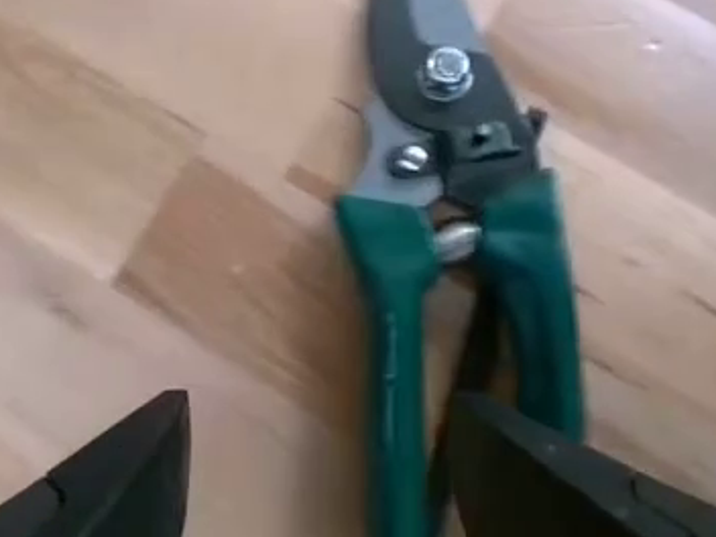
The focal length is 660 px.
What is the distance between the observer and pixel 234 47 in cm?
16.5

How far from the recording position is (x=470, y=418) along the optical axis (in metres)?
0.096

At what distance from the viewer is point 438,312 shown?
6.22 inches

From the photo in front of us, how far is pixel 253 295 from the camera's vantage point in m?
0.154

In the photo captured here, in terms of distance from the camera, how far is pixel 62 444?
0.142 metres

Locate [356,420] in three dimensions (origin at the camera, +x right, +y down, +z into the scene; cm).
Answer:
(-0.1, 3.5, 15.1)

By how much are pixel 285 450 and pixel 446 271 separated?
0.184 ft

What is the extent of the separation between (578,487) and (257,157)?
0.366 ft

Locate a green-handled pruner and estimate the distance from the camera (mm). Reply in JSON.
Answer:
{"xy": [395, 342], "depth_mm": 140}

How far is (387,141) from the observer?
0.157 m

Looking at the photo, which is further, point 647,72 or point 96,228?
point 647,72

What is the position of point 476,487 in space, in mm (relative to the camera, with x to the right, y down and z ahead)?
(16, 31, 95)

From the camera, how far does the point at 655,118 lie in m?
0.173

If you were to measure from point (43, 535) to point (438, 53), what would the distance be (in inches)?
5.29

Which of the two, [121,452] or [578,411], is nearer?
[121,452]

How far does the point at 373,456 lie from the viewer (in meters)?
0.137

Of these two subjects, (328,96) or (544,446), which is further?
(328,96)

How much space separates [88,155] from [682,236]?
0.474 ft
